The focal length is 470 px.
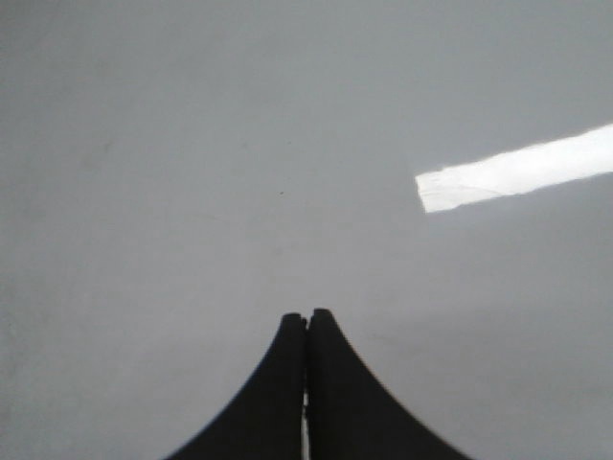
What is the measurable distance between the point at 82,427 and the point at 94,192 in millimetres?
167

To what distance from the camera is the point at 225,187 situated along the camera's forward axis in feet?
0.979

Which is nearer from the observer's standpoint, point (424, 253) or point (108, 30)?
point (424, 253)

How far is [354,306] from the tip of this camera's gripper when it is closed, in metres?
0.117

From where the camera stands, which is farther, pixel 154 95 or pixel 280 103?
pixel 154 95

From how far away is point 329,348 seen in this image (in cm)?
9.4

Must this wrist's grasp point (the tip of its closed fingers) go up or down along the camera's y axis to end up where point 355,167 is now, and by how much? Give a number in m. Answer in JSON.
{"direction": "up", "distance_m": 0.061}

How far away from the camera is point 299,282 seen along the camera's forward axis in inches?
9.87

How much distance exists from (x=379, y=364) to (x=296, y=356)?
138mm

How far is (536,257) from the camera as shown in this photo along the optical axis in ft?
0.661

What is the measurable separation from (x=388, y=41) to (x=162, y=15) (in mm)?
217

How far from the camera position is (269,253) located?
266 millimetres

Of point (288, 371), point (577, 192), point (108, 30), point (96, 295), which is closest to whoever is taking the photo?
point (288, 371)

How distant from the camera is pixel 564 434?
18.1cm

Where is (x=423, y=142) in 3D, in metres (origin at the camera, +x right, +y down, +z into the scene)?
(0.059, -0.040, 0.243)

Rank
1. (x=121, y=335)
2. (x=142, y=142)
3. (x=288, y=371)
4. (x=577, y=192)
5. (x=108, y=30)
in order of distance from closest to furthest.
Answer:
(x=288, y=371)
(x=577, y=192)
(x=121, y=335)
(x=142, y=142)
(x=108, y=30)

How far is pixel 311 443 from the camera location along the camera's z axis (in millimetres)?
103

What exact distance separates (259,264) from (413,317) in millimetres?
93

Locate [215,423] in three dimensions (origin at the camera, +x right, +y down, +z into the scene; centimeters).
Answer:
(-1.4, 3.0, 7.0)

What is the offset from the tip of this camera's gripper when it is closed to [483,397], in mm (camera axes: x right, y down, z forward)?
(71, 42, 79)

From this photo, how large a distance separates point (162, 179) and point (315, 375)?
0.267 meters

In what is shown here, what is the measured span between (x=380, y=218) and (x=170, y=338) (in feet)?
0.476

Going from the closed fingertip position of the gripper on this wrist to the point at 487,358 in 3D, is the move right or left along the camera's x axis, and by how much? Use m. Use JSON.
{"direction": "right", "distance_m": 0.074}

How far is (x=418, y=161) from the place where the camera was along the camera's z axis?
9.48 inches

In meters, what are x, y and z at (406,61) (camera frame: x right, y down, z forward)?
(0.054, -0.088, 0.264)

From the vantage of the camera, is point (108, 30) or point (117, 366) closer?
point (117, 366)

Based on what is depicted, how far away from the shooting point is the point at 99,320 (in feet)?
1.032
